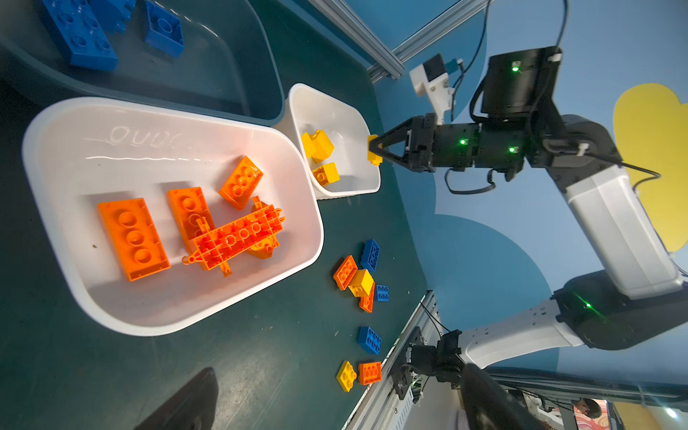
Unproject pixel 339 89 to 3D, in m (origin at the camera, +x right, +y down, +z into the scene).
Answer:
(0.003, -0.333, 0.584)

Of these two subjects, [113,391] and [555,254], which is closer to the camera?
[113,391]

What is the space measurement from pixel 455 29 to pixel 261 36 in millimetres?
626

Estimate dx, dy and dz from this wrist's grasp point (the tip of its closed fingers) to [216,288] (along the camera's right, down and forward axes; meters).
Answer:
(-0.129, 0.001, 0.164)

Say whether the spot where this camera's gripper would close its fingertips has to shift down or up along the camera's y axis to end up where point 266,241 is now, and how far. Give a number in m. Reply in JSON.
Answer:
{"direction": "up", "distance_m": 0.045}

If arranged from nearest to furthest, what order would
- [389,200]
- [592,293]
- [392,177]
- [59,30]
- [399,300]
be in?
[59,30]
[592,293]
[399,300]
[389,200]
[392,177]

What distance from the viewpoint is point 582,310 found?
35.5 cm

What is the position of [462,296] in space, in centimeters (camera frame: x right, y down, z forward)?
(41.5, 18.8, 80.8)

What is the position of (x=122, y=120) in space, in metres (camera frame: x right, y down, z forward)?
(-0.165, -0.083, 0.184)

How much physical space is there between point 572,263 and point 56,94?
0.96 m

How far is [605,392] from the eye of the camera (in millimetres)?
633

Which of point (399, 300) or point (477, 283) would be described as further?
point (477, 283)

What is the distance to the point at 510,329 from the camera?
44.5 cm

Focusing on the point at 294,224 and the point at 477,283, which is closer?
the point at 294,224

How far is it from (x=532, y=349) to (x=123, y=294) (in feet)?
1.89

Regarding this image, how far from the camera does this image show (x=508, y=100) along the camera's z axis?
27.7cm

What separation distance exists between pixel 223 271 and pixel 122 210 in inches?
3.75

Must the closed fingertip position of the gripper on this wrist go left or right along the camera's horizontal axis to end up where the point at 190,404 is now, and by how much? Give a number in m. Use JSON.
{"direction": "left", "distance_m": 0.046}

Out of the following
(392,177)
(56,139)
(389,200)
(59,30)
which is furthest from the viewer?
(392,177)

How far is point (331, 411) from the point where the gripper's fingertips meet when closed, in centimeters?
34.5

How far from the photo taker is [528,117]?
27.7 cm

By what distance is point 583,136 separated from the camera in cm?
26.1

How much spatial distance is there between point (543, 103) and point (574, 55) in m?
0.50

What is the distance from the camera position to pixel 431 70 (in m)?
0.32

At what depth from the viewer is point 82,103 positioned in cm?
15.7

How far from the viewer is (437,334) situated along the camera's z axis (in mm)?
805

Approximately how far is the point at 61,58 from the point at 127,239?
147mm
